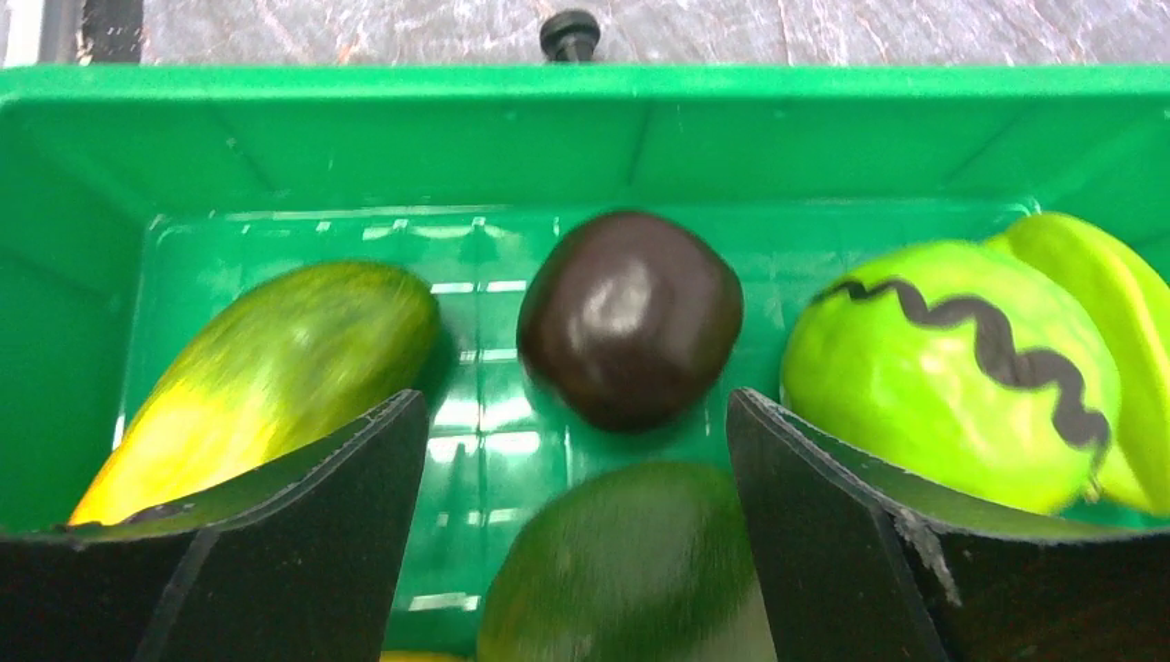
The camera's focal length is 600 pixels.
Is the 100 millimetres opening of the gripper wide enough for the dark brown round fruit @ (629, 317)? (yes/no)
yes
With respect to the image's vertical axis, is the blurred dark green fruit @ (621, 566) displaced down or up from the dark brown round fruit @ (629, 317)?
down
